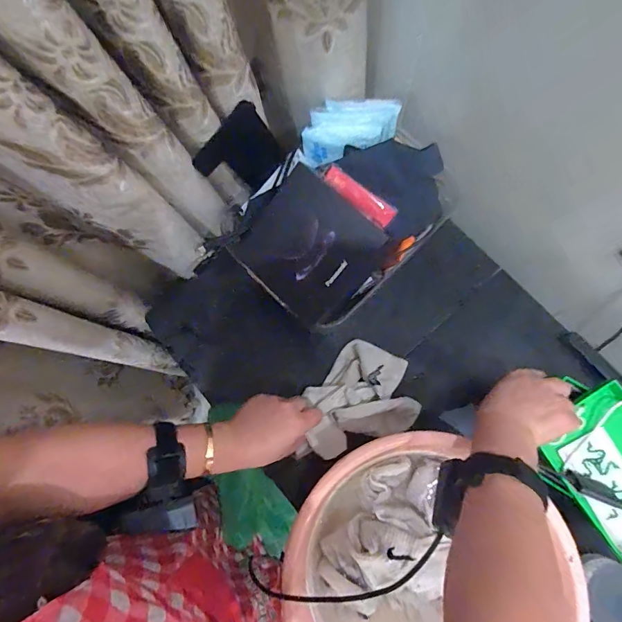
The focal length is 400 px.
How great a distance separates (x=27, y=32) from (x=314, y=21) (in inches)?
9.68

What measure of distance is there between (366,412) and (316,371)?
8.5 centimetres

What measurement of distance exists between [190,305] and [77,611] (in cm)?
37.2

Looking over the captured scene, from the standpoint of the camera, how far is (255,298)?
55.9 centimetres

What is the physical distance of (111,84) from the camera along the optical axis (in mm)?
272

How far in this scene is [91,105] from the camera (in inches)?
11.10

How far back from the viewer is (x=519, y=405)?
0.380m

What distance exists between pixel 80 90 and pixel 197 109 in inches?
4.26

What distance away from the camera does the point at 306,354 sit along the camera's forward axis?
543mm

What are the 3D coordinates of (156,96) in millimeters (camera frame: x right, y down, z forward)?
(-130, -180, 334)

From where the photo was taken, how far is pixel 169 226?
0.451 meters

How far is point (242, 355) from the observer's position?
0.551m

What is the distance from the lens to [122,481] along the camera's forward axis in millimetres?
343

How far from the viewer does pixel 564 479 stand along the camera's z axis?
431 mm

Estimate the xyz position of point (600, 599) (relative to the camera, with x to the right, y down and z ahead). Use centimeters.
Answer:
(30.9, 30.7, 42.3)

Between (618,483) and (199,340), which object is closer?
(618,483)

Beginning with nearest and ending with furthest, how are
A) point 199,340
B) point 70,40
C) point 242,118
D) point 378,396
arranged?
point 70,40
point 242,118
point 378,396
point 199,340

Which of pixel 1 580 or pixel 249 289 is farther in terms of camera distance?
pixel 249 289

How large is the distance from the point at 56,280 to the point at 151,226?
0.360ft

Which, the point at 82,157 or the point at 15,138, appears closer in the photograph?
the point at 15,138

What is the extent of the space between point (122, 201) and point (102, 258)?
0.218m

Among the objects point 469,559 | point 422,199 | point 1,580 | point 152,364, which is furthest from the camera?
point 152,364

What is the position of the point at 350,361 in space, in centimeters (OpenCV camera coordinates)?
(5.2, 6.8, 52.9)
